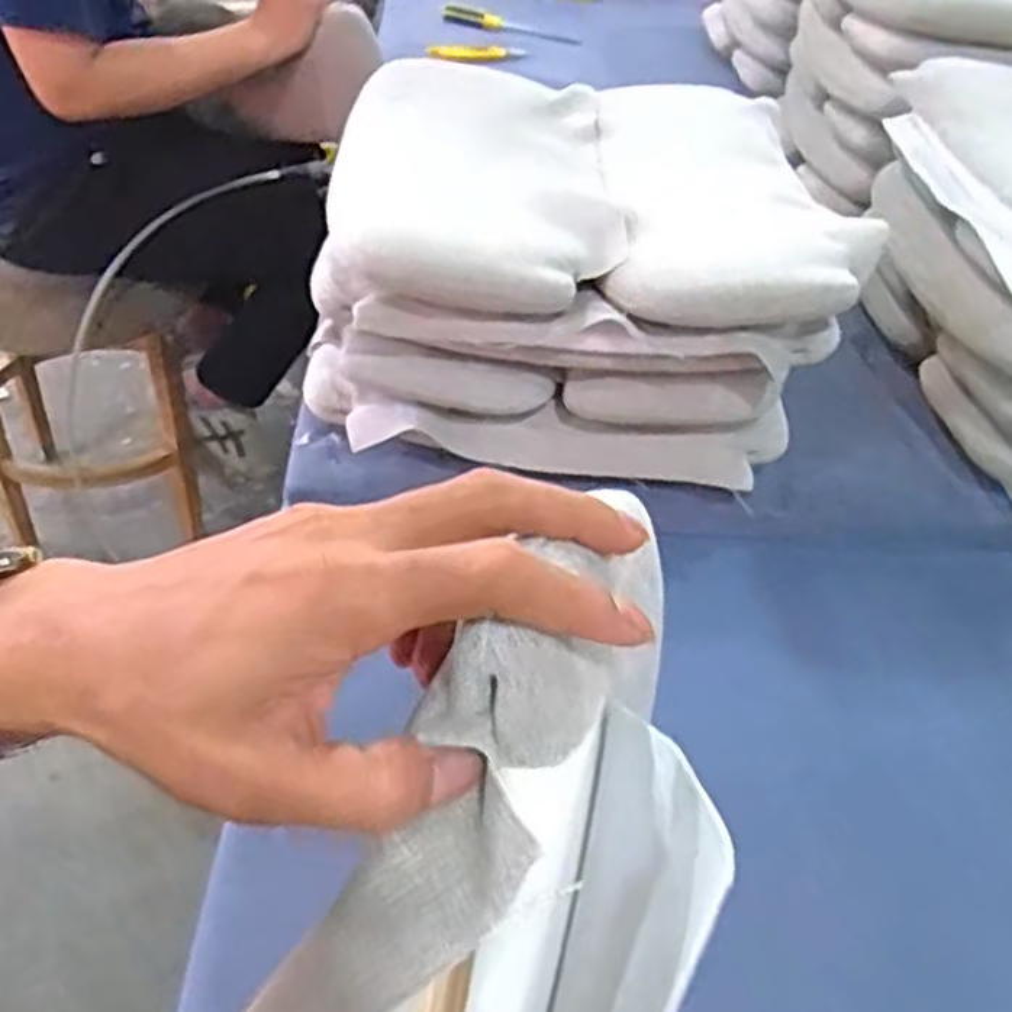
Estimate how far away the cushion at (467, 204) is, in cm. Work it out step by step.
Edges: (326, 215), (624, 215)
Actual span: about 27.6 cm
Span in pixels = 624 - 326 = 298 px
Focal length: about 990 px
Depth = focal length * actual span / span in pixels = 990 * 27.6 / 298 = 91.7 cm
